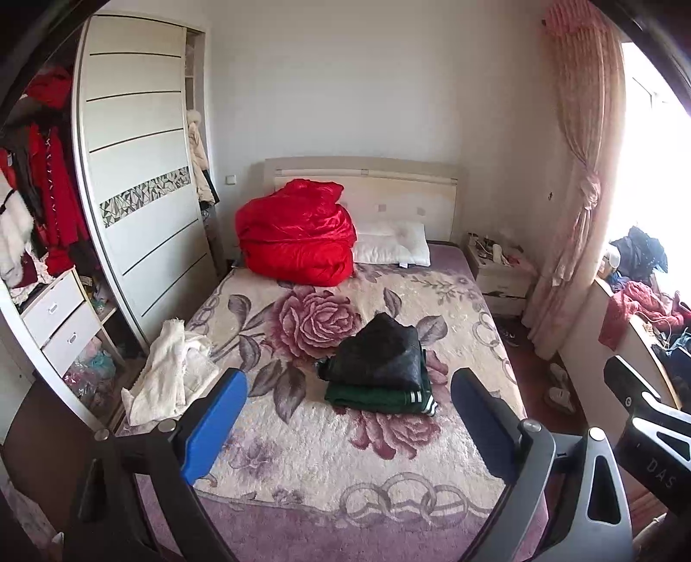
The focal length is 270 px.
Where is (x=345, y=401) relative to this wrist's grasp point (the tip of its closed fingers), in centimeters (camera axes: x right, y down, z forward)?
(-0.5, 26.9, 58.9)

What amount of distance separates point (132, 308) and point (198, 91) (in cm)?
150.6

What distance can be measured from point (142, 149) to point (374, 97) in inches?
55.38

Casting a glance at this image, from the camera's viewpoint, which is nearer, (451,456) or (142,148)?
(451,456)

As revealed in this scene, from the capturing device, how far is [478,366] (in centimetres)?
85.3

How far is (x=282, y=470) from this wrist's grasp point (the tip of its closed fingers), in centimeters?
60.7

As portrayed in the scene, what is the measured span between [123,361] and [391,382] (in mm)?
1522

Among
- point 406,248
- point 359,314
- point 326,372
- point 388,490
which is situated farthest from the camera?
point 406,248

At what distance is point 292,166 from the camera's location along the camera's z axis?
159.8 cm

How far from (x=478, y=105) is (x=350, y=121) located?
868mm

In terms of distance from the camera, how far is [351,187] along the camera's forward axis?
5.323 ft

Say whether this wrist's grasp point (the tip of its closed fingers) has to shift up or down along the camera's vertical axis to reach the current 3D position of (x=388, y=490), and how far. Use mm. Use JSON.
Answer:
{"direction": "down", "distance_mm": 436}

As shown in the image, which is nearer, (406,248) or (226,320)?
(226,320)

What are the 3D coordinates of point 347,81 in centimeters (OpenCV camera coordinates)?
(0.4, -134.6, 133.7)

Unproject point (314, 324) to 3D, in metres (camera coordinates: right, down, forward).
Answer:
(-0.127, 0.117, 1.035)

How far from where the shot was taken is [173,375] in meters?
0.720

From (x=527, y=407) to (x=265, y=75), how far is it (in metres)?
2.570

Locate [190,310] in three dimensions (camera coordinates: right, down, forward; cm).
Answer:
(-109.0, 11.9, 166.4)

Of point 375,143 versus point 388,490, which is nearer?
point 388,490

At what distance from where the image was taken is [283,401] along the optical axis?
0.733 m

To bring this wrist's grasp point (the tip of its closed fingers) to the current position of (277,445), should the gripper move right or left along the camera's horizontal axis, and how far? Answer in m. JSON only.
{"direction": "left", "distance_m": 0.181}

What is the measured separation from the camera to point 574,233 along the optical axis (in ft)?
3.466

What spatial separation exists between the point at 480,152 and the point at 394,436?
1.746 meters

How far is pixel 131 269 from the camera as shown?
1095 mm

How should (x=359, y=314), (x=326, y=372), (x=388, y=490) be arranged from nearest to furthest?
(x=388, y=490), (x=326, y=372), (x=359, y=314)

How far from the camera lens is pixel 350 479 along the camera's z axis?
54.6 centimetres

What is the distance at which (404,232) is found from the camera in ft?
5.218
